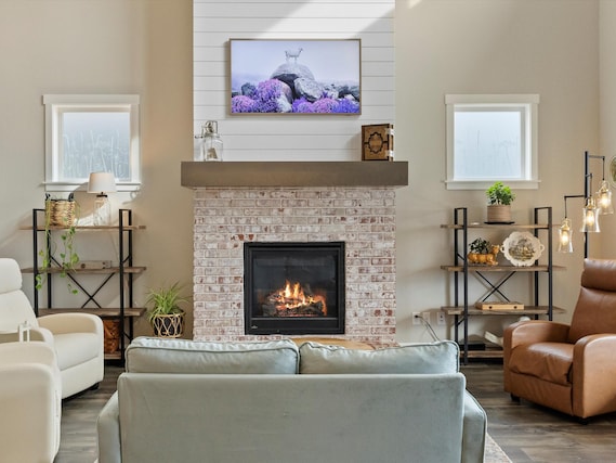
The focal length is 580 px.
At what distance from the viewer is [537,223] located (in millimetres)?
5671

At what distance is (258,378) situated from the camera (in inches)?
88.0

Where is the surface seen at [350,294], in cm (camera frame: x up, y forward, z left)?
(-57, 528, -38)

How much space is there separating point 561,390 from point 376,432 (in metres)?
2.15

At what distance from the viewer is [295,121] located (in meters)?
5.33

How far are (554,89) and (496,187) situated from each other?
1215mm

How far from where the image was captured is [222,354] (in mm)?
2326

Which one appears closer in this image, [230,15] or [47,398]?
[47,398]

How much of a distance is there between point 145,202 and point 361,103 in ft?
7.34

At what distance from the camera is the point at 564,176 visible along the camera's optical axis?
5.75 meters

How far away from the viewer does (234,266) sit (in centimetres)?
522

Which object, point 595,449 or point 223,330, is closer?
point 595,449

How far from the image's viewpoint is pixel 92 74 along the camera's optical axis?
552 cm

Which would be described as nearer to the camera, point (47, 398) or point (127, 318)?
point (47, 398)

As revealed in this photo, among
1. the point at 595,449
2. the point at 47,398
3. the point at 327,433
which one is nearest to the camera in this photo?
the point at 327,433

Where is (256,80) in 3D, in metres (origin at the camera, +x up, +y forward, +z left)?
(1.37, 5.32, 0.47)

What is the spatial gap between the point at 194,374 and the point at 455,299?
12.6ft

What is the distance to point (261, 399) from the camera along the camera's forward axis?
87.7 inches

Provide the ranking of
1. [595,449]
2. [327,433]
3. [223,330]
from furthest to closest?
1. [223,330]
2. [595,449]
3. [327,433]

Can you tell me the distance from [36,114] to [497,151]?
14.7 feet

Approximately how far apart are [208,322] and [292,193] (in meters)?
1.38

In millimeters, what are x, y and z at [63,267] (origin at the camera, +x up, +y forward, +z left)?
(-329, 5324, 2253)

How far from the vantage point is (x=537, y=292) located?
5706 mm
